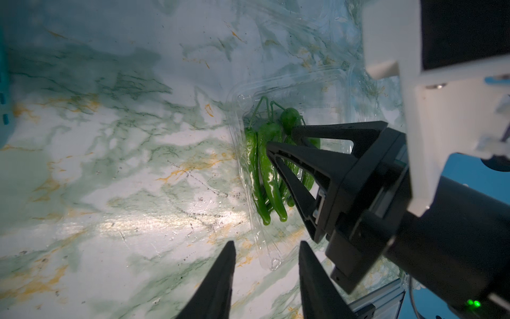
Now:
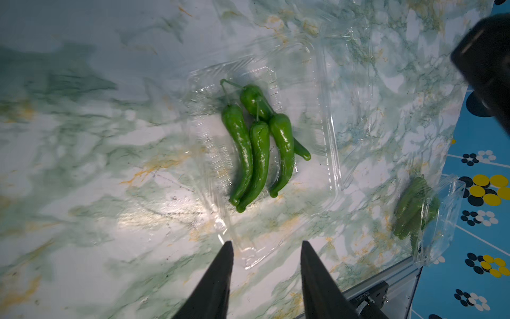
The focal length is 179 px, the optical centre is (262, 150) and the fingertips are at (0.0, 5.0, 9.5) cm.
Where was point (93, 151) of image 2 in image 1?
[140, 147]
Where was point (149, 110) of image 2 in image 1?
[194, 115]
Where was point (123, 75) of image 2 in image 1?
[179, 82]
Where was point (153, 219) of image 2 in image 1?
[179, 218]
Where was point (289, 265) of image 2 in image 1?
[291, 277]
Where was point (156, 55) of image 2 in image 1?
[208, 69]
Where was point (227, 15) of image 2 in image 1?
[268, 43]
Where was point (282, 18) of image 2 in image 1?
[310, 51]
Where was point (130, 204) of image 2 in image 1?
[162, 200]
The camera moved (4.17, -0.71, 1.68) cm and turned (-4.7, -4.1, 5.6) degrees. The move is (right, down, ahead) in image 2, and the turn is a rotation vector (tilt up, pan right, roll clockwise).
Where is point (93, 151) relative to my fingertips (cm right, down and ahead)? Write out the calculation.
Same point in image 1: (140, 147)
Lens distortion: small
With the camera's turn undone = (140, 147) rotated by (4.7, 4.1, -5.6) degrees = (157, 144)
Shift in x = 157 - 93 = 64 px
Pixels from centre = 157 - 262 = -105 px
Depth = (focal length · move right - pixels from centre · move ahead) / shift = (179 · 4.17 - (-105) · 1.68) / 64 = (746.43 - (-176.4)) / 64 = 922.83 / 64 = 14.4 cm
Right of the camera = (x - centre x) · depth / focal length = (93 - 262) · 14.4 / 179 = -13.6 cm
Down from the camera = (y - centre y) · depth / focal length = (151 - 150) · 14.4 / 179 = 0.1 cm
From the fingertips = (right, down, depth) - fingertips = (-13.6, 0.1, 14.4) - (0.0, 5.0, 9.5) = (-13.6, -4.9, 4.9) cm
Between the fingers? no
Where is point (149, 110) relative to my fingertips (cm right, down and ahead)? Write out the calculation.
Same point in image 1: (194, 115)
Lens distortion: small
With the camera's turn undone = (194, 115) rotated by (4.7, 4.1, -5.6) degrees = (203, 107)
Shift in x = 203 - 149 = 54 px
Pixels from centre = 203 - 262 = -59 px
Depth = (focal length · move right - pixels from centre · move ahead) / shift = (179 · 4.17 - (-59) · 1.68) / 54 = (746.43 - (-99.12)) / 54 = 845.55 / 54 = 15.7 cm
Right of the camera ≈ -10.0 cm
Down from the camera ≈ -3.3 cm
From the fingertips = (right, down, depth) - fingertips = (-10.0, -3.3, 15.7) - (0.0, 5.0, 9.5) = (-10.0, -8.3, 6.2) cm
Between the fingers? no
